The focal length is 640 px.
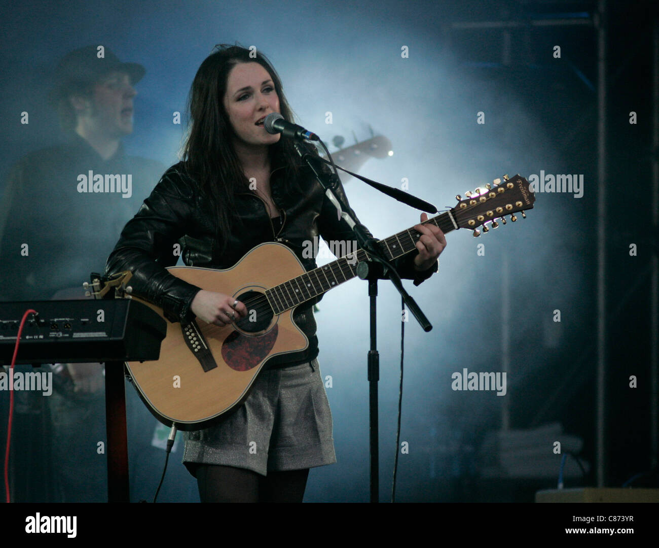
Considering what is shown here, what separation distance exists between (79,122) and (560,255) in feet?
8.40

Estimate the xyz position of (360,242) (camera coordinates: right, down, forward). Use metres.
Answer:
(0.09, -0.09, 1.77)

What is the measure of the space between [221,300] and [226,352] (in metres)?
0.18

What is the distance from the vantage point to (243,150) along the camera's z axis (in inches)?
83.6

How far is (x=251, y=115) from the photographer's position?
2064 mm

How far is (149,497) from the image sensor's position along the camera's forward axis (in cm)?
321

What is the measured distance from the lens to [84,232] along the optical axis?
3248mm

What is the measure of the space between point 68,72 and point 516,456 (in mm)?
2959

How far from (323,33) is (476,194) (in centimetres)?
166

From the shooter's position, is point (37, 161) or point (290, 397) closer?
point (290, 397)

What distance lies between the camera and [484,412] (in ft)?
10.8

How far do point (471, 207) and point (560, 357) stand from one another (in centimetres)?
163

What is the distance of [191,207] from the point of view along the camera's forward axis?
1994 mm

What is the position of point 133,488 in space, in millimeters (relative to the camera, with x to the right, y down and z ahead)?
(-998, 1088, 3252)

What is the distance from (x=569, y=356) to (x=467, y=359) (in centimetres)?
54

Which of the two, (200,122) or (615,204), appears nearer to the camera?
(200,122)

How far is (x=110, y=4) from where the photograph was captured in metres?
3.21

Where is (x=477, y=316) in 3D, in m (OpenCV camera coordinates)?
(0.78, 0.22, 3.35)

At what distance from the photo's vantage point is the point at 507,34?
130 inches

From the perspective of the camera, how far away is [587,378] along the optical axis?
330 cm

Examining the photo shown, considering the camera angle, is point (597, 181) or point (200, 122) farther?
point (597, 181)
